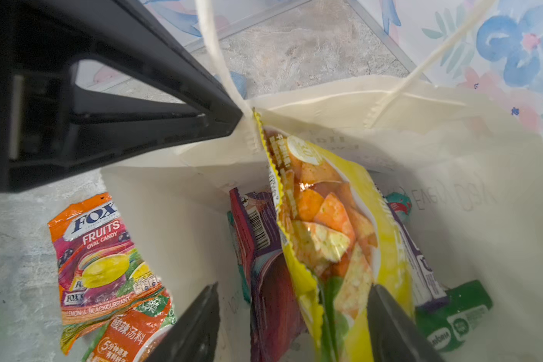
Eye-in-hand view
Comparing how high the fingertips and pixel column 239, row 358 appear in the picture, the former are higher.
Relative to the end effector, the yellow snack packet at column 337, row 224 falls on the right.
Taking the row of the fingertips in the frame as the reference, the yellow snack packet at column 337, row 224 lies above it.
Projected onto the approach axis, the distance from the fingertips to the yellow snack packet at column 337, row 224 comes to 3.1cm.
